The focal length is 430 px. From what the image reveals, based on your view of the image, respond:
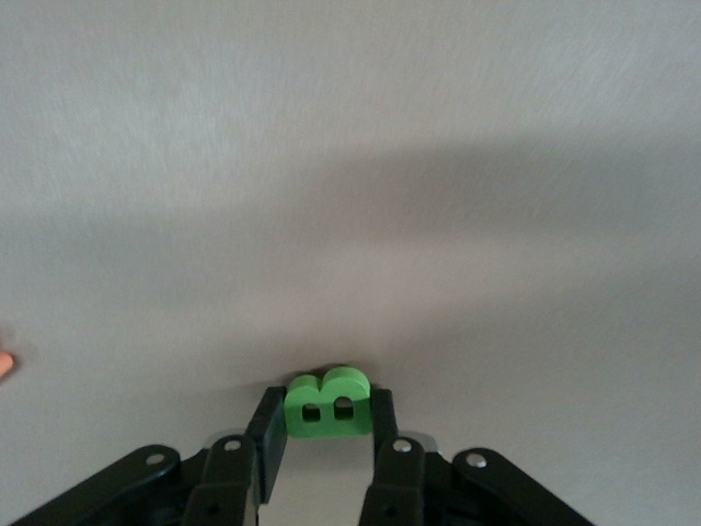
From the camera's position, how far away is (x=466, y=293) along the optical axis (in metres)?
0.152

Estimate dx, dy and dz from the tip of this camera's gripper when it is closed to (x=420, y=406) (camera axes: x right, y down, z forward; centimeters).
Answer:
(3.6, -0.9, 0.0)

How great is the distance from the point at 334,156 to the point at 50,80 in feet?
0.316

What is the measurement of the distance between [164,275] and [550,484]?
17.3cm

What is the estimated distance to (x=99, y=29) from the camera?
13.4cm

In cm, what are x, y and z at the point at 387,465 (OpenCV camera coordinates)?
(0.8, 5.1, 10.8)

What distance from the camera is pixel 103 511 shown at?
3.58 inches

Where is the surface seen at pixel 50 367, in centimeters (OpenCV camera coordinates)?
(-12.0, 3.9, 16.6)

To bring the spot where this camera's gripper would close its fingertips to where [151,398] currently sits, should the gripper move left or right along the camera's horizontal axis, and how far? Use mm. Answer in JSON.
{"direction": "left", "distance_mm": 70}

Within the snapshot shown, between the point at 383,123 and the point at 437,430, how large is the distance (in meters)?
0.117

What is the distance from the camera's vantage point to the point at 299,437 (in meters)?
0.154

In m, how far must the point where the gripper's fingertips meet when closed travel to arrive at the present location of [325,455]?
0.016

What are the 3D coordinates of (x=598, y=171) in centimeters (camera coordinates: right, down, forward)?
(8.1, -3.2, 14.0)

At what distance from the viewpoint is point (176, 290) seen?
0.510 feet

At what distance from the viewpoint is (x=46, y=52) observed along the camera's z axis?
0.136 meters

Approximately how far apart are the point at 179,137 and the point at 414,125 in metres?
0.078

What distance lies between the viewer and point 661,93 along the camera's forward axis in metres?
0.133

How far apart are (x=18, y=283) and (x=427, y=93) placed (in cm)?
16.3

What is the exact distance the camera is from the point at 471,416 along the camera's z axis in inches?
6.49

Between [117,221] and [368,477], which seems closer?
[117,221]

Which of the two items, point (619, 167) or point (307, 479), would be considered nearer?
point (619, 167)

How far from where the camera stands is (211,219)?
0.148 meters

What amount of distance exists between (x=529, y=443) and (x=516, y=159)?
110mm

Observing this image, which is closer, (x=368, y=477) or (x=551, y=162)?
(x=551, y=162)

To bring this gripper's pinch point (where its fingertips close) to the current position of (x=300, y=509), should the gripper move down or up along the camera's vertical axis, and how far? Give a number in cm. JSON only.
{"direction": "down", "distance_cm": 4.0}
